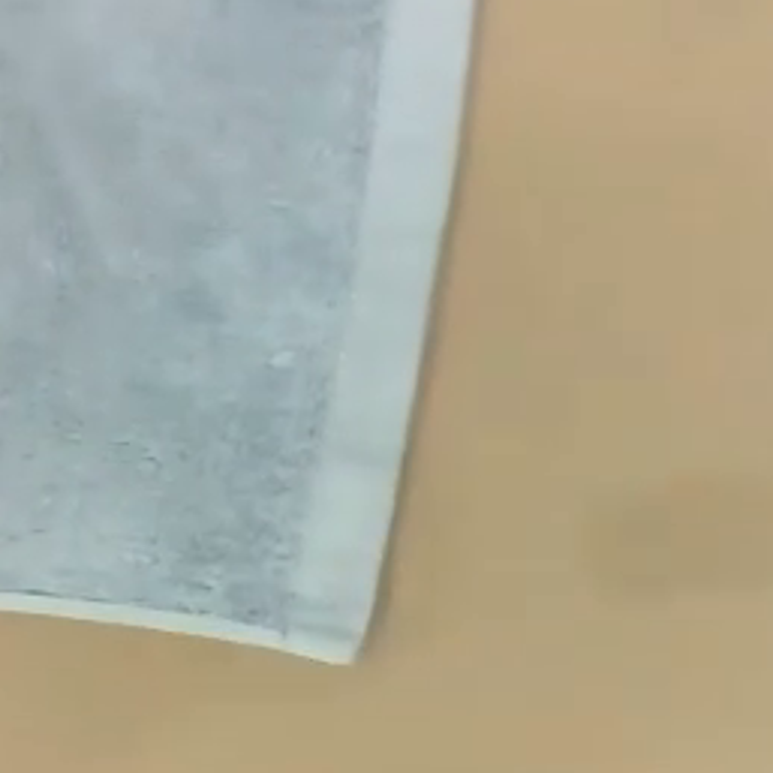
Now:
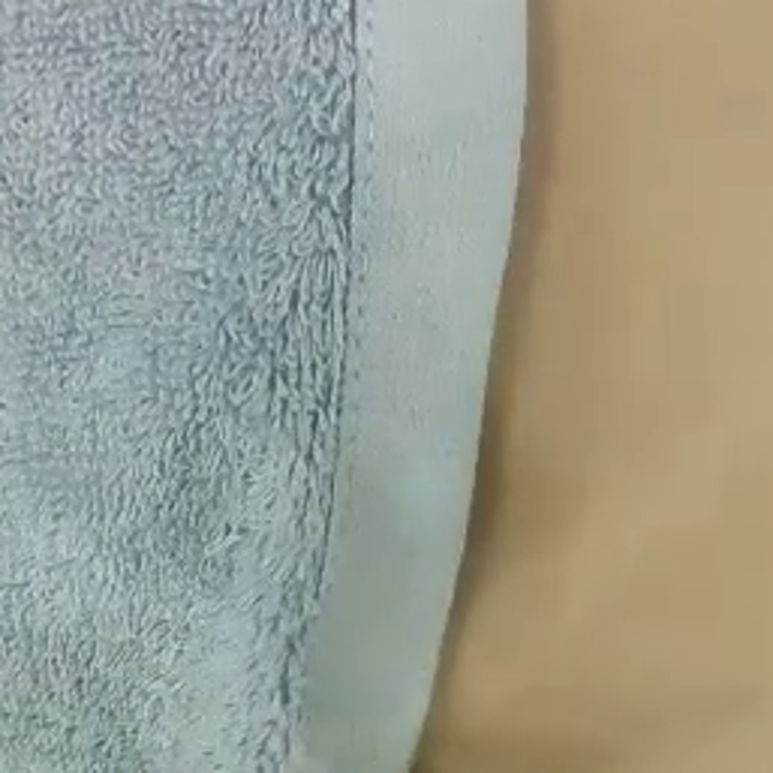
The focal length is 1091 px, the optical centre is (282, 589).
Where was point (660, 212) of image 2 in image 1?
[528, 194]
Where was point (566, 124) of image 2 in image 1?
[484, 144]
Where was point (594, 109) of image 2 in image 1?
[499, 138]
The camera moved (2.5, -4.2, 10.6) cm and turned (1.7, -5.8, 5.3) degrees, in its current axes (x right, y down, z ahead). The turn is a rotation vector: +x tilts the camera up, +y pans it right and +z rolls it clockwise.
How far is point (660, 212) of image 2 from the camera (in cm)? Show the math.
Match in image 1: (528, 194)
Lens distortion: too large to triangulate
Depth ≈ 11.5 cm
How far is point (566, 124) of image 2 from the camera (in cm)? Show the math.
Match in image 1: (484, 144)
Lens distortion: too large to triangulate
Depth ≈ 11.2 cm
